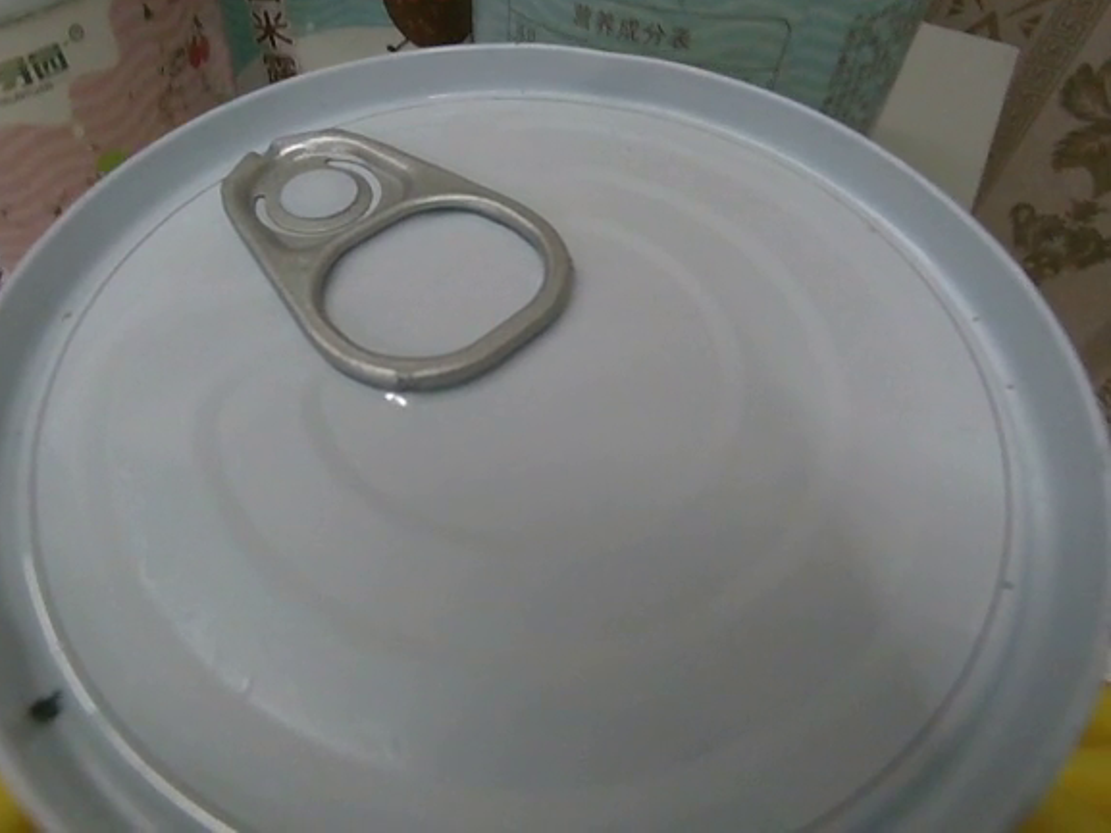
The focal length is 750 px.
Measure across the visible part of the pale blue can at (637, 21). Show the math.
True span ≈ 6.6 cm
Edges: (474, 21), (921, 21)
Span in the image = 921 - 474 = 447 px
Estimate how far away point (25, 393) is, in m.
0.089
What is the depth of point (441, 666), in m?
0.069
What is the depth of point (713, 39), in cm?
9.8
